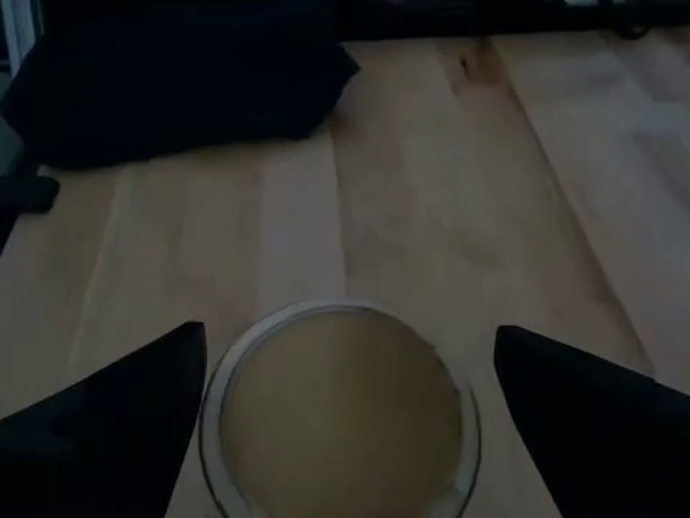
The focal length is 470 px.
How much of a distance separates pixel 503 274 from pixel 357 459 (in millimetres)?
186

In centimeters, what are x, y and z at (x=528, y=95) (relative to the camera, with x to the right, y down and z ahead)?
(13.4, -12.0, 35.2)

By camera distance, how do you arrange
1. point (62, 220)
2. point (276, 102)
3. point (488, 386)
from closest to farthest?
point (488, 386) → point (62, 220) → point (276, 102)

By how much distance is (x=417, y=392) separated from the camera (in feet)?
0.332

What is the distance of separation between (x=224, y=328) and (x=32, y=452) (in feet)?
0.611

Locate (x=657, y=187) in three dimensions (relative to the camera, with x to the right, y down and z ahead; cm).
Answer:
(19.1, -4.4, 29.8)

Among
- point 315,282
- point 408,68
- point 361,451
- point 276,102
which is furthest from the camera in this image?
point 408,68

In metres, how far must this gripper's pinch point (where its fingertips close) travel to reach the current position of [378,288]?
0.140

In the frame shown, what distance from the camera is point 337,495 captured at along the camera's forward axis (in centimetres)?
9.0

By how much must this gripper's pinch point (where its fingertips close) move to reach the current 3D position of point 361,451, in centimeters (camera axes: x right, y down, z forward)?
(0.0, 2.0, -1.5)

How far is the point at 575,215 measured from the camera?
28.3cm

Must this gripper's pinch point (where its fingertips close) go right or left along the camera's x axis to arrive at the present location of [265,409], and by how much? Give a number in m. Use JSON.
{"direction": "left", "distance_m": 0.020}

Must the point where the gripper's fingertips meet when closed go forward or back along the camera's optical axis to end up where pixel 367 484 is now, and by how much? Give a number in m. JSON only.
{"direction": "back", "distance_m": 0.018}

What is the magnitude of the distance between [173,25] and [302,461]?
0.378m

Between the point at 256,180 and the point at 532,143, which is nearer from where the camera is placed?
the point at 256,180

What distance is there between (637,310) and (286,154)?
220 millimetres

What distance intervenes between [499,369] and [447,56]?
337 millimetres

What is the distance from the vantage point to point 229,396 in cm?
9.9

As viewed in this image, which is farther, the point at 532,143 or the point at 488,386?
the point at 532,143

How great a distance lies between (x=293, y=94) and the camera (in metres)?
0.318

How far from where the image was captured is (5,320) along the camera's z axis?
232 mm

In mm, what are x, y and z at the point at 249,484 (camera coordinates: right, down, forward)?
(-19, 44, 90)

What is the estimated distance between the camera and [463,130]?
0.328 meters

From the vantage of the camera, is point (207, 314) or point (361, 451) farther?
point (207, 314)

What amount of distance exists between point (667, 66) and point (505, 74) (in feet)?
0.415

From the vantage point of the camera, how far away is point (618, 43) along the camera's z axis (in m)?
0.397

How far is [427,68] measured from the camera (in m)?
0.374
